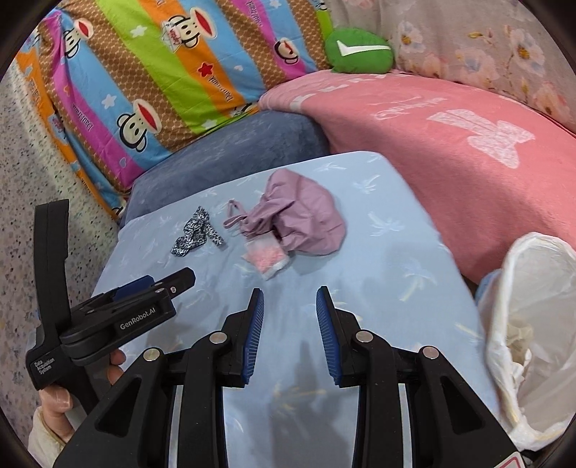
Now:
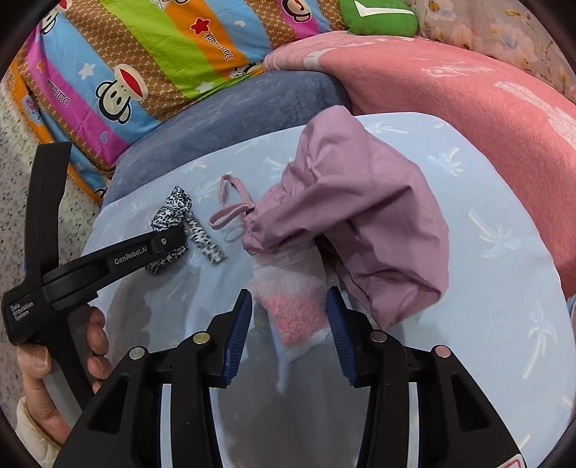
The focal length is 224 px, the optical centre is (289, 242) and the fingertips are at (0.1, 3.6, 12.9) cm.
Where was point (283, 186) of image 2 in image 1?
[260, 205]
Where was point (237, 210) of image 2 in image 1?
[237, 218]
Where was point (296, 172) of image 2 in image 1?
[266, 198]
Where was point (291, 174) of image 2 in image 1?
[264, 199]
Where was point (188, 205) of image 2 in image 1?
[207, 217]
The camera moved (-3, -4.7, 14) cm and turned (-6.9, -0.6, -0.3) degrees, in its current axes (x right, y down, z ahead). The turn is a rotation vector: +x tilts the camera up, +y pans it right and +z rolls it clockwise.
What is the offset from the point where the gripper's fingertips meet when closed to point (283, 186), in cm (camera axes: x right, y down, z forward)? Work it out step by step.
Same point in image 1: (260, 205)
Lens distortion: small
With the camera's turn undone = (260, 205) rotated by (6.9, 0.6, 0.3) degrees = (262, 177)
Parallax in x = 262 - 283 = -21 px
Pixels from centre = 262 - 289 = -27 px
Depth = (focal length * move right - pixels from centre * move ahead) / parallax = (224 * (-3) - (-27) * 14) / (-21) = (-672 - (-378)) / (-21) = -294 / (-21) = 14.0 cm
Right of the camera = (x - centre x) * depth / focal length = (283 - 289) * 14.0 / 224 = -0.4 cm
Down from the camera = (y - centre y) * depth / focal length = (186 - 242) * 14.0 / 224 = -3.5 cm
Offset = (right, down, depth) - fingertips = (-0.4, -3.5, 14.0) - (0.1, 3.6, 12.9) = (-0.5, -7.1, 1.1) cm
If I closed now, would that point be between the fingertips? no
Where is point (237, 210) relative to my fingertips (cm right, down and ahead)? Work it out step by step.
Same point in image 1: (237, 218)
Lens distortion: small
With the camera's turn undone = (237, 218) rotated by (6.9, 0.6, 0.3) degrees = (239, 190)
Parallax in y = 190 - 210 = -20 px
Pixels from centre = 190 - 242 = -52 px
Depth = (focal length * move down - pixels from centre * move ahead) / parallax = (224 * (-4.7) - (-52) * 14) / (-20) = (-1052.8 - (-728)) / (-20) = -324.8 / (-20) = 16.2 cm
Right of the camera ≈ -3.9 cm
Down from the camera ≈ -2.4 cm
Offset = (right, down, depth) - fingertips = (-3.9, -2.4, 16.2) - (0.1, 3.6, 12.9) = (-4.0, -6.0, 3.3) cm
If I closed now, would that point be between the fingertips? no
